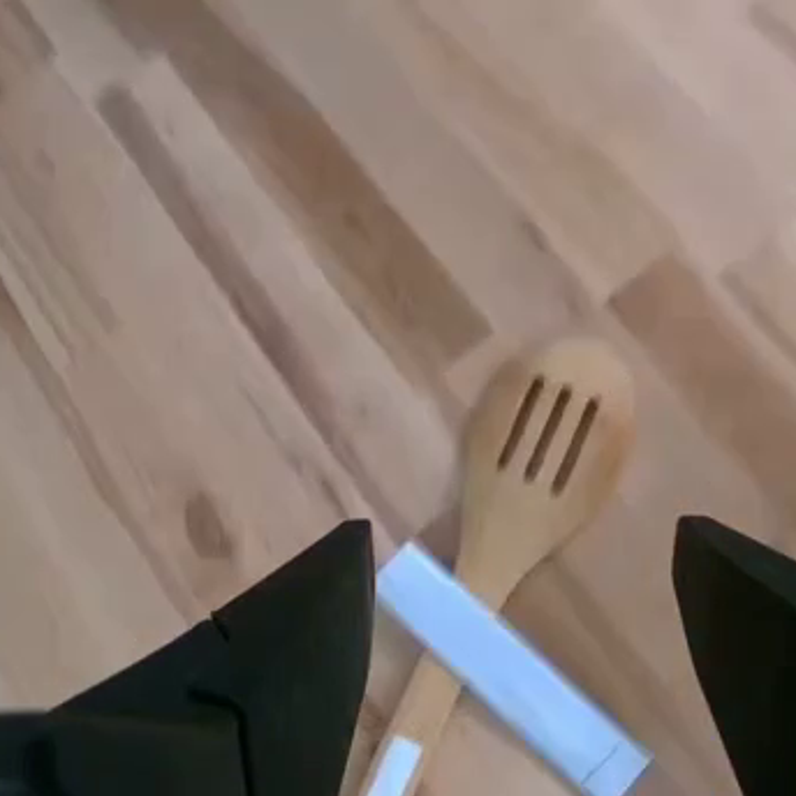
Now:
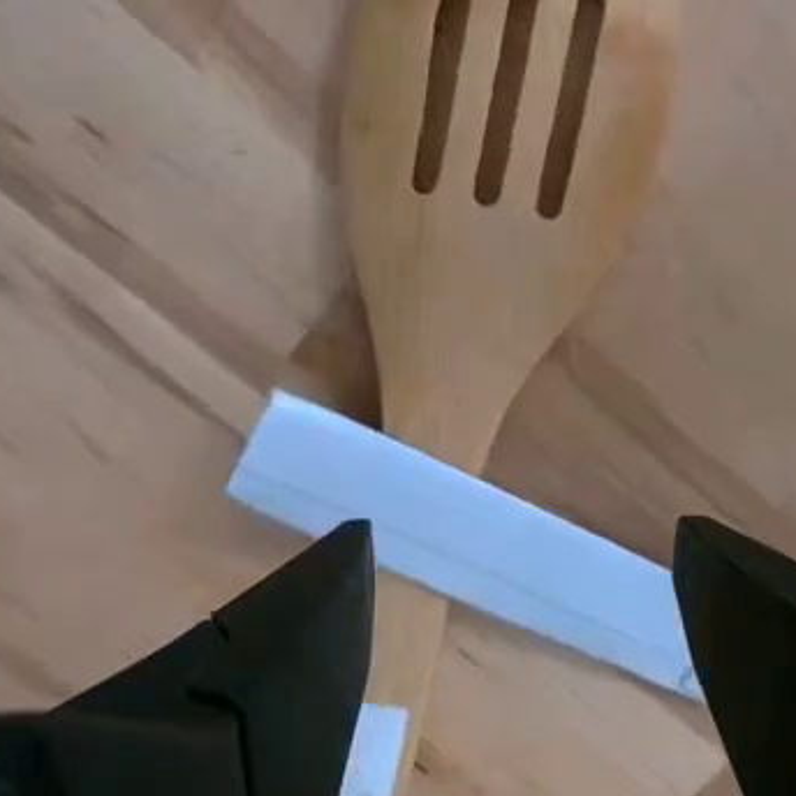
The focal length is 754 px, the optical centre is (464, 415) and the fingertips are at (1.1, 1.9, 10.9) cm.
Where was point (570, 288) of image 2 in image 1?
[559, 530]
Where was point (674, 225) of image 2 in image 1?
[621, 519]
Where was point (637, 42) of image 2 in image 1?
[611, 425]
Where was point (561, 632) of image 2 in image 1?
[521, 722]
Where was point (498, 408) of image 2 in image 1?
[514, 580]
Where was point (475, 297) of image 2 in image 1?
[513, 522]
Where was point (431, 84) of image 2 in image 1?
[515, 424]
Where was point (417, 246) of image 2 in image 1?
[492, 492]
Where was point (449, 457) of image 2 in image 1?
[483, 599]
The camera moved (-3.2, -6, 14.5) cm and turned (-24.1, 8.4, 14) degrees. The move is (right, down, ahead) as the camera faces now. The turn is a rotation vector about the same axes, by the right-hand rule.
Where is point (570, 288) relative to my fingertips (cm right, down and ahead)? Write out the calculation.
Match in image 1: (559, 530)
Lens distortion: small
Corrected for the turn = (559, 530) rotated by (24.1, -8.4, -14) degrees = (434, 196)
Parallax in x = 434 - 570 = -136 px
Pixels from centre = 434 - 464 = -30 px
Depth = (focal length · move right - pixels from centre · move ahead) / parallax = (754 · (-3.2) - (-30) · 14.5) / (-136) = (-2412.8 - (-435)) / (-136) = -1977.8 / (-136) = 14.5 cm
Right of the camera = (x - centre x) · depth / focal length = (570 - 464) · 14.5 / 754 = 2.0 cm
Down from the camera = (y - centre y) · depth / focal length = (288 - 415) · 14.5 / 754 = -2.4 cm
From the fingertips = (right, down, depth) - fingertips = (2.0, -2.4, 14.5) - (1.1, 1.9, 10.9) = (0.9, -4.3, 3.6) cm
Would closing now pinch that exact spot? no
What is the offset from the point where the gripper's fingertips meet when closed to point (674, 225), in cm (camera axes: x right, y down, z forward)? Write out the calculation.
Match in image 1: (621, 519)
Lens distortion: small
Corrected for the turn = (621, 519) rotated by (24.1, -8.4, -14) degrees = (493, 170)
Parallax in x = 493 - 674 = -181 px
Pixels from centre = 493 - 464 = 29 px
Depth = (focal length · move right - pixels from centre · move ahead) / parallax = (754 · (-3.2) - 29 · 14.5) / (-181) = (-2412.8 - 420.5) / (-181) = -2833.3 / (-181) = 15.7 cm
Right of the camera = (x - centre x) · depth / focal length = (674 - 464) · 15.7 / 754 = 4.4 cm
Down from the camera = (y - centre y) · depth / focal length = (225 - 415) · 15.7 / 754 = -4.0 cm
From the fingertips = (right, down, depth) - fingertips = (4.4, -4.0, 15.7) - (1.1, 1.9, 10.9) = (3.3, -5.9, 4.8) cm
Would closing now pinch that exact spot? no
